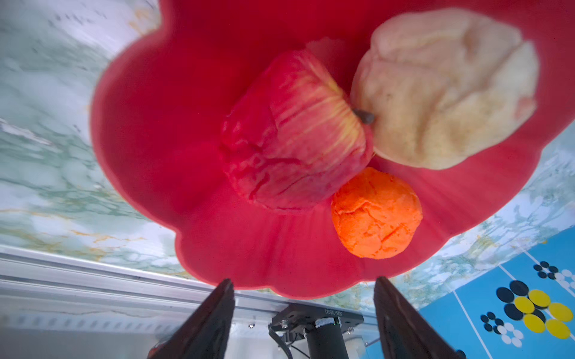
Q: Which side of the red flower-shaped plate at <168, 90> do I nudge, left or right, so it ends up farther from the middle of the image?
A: right
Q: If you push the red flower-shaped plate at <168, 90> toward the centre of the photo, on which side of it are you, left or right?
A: left
